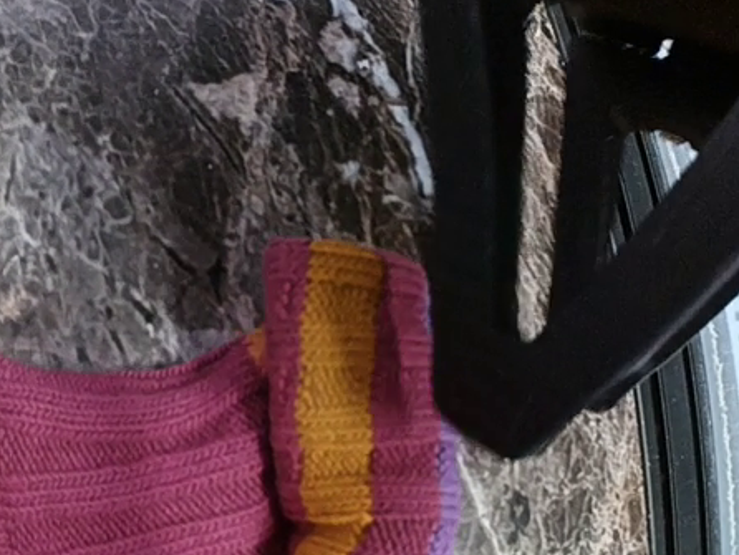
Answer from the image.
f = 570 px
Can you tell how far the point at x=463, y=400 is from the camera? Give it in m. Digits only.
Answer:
0.071
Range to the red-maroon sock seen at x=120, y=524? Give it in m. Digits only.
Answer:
0.075
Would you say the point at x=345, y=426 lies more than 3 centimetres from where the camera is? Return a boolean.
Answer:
true
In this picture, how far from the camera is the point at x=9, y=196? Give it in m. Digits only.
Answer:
0.081
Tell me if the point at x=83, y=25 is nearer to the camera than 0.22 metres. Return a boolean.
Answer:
true
